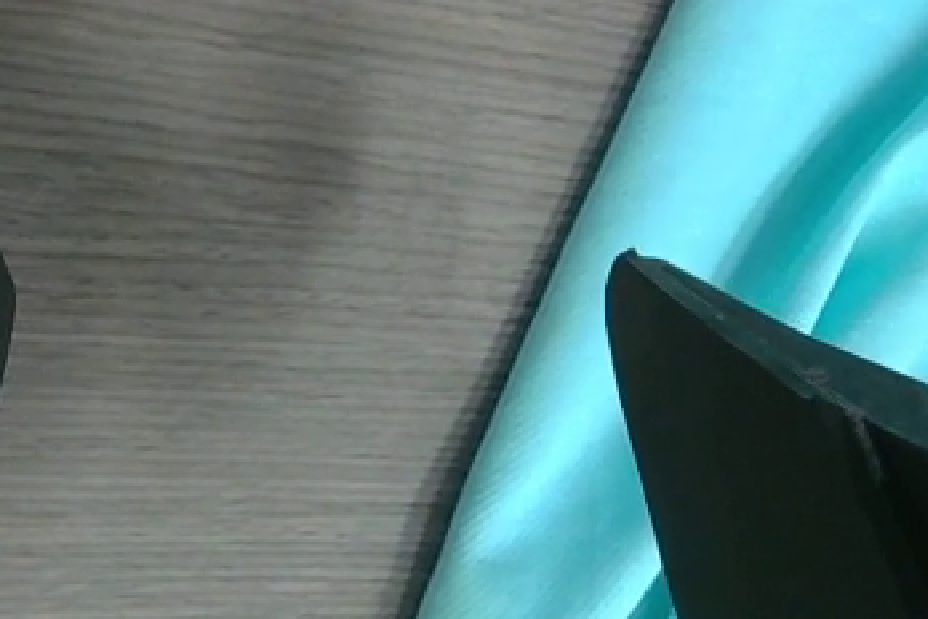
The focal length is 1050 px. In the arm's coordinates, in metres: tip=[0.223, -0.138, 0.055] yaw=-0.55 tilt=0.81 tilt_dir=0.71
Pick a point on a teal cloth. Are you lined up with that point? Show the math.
Teal cloth: at (900, 126)
Spot straight below the gripper: (237, 234)
Error right in the picture ≈ 0.135 m
Error up in the picture ≈ 0.017 m
Picture right, in the arm's axes = (cos(yaw), sin(yaw)) = (cos(-0.55), sin(-0.55)) = (0.853, -0.523)
Picture up, in the arm's axes = (-sin(yaw), cos(yaw)) = (0.523, 0.853)
Move = error right * picture right + error up * picture up = 0.135 * (0.853, -0.523) + 0.017 * (0.523, 0.853) = (0.124, -0.056) m
New position = tip + move = (0.223, -0.138) + (0.124, -0.056) = (0.347, -0.194) m
Distance to move = sqrt(0.124^2 + (-0.056)^2) = 0.136 m
Lined up (within 0.02 m)? 0.136 >= 0.02, so no
